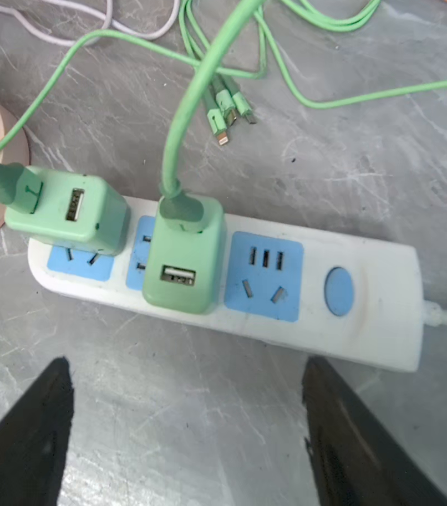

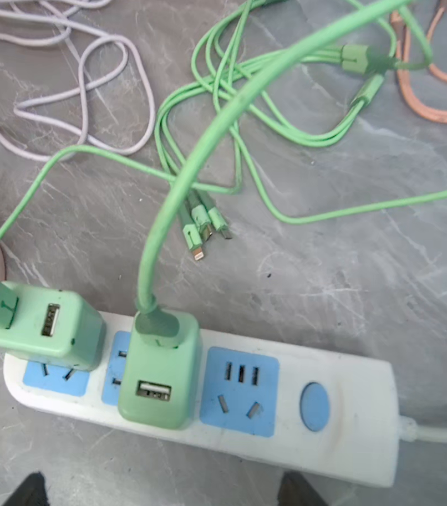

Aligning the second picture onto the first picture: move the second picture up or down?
up
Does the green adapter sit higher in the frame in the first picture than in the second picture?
yes
